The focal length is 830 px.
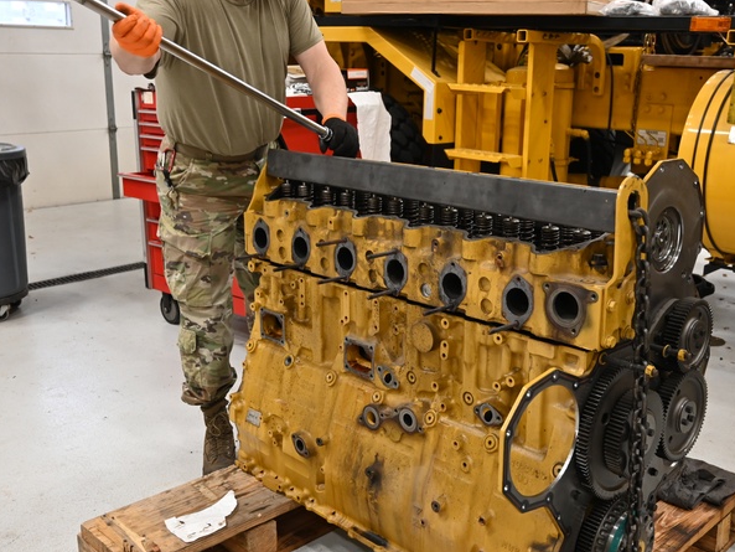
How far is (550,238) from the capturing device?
6.12 ft

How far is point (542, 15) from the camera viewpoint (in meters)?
4.08

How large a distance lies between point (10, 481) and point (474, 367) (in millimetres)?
1900

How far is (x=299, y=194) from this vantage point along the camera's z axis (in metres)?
2.50

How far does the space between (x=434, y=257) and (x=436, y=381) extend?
0.32 m

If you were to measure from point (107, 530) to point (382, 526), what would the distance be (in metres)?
0.78

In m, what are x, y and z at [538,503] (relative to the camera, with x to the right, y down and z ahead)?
(0.37, 0.49, 1.77)

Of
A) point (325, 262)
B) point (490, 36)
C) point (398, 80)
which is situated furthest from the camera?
point (398, 80)

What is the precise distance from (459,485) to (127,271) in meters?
4.24

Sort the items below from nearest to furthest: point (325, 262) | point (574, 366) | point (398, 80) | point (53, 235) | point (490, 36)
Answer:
point (574, 366) → point (325, 262) → point (490, 36) → point (398, 80) → point (53, 235)

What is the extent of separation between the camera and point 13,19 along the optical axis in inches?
296

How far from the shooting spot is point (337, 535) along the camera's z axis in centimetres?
268

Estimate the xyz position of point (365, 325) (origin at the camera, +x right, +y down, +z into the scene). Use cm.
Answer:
(-1, 13, 226)

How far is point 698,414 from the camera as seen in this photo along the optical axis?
2.11 m

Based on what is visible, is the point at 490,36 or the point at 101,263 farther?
the point at 101,263

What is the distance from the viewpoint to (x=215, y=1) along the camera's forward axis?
2.56 meters

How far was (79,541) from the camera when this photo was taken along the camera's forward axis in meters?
2.43

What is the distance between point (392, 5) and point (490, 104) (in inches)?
30.1

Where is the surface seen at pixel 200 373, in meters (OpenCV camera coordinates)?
(-0.56, 0.33, 2.81)

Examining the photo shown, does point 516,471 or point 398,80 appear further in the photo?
point 398,80

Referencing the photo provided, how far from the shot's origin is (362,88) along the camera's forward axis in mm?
5143

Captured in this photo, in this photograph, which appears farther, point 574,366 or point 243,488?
point 243,488

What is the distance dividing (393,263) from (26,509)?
63.9 inches
